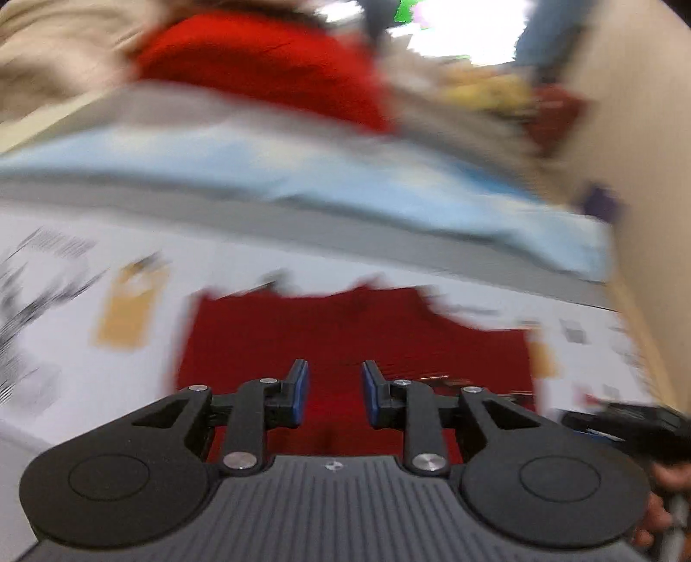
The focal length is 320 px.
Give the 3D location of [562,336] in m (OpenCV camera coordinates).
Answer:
(0.430, 0.088, 0.503)

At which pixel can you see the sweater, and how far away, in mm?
[354, 342], 348 mm

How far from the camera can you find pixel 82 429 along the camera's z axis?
199 mm

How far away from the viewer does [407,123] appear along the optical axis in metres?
1.020

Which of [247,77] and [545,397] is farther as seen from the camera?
[247,77]

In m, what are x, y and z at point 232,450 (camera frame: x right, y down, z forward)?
(-0.023, 0.036, 0.064)

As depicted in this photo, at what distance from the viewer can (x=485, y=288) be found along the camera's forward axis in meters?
0.512

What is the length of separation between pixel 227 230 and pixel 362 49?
541 millimetres

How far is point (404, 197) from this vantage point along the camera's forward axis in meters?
0.596

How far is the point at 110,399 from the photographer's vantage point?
0.228 meters

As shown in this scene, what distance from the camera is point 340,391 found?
0.305 metres

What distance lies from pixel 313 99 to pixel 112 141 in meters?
0.393

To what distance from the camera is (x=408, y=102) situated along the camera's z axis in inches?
40.15

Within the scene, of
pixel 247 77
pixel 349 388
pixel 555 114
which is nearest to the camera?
pixel 349 388

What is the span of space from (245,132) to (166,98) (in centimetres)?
18.0

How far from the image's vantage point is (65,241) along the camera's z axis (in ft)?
1.015

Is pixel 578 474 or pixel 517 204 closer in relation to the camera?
pixel 578 474

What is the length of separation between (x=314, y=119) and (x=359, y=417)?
1.842 feet
